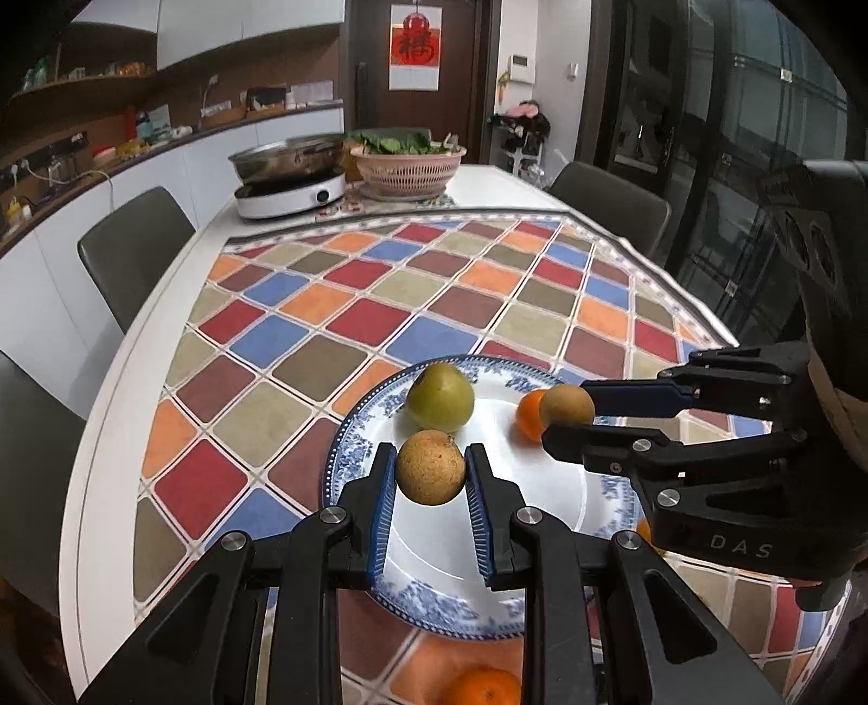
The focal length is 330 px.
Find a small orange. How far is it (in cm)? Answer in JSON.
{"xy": [529, 420], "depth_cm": 23.0}
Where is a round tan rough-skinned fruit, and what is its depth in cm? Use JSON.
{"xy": [429, 468], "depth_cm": 10.1}
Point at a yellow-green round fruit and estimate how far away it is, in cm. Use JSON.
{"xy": [441, 397], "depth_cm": 21.9}
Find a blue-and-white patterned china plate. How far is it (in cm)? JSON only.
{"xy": [429, 581], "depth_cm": 16.5}
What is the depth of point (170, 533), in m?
0.17
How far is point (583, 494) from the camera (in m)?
0.21
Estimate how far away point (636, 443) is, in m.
0.10
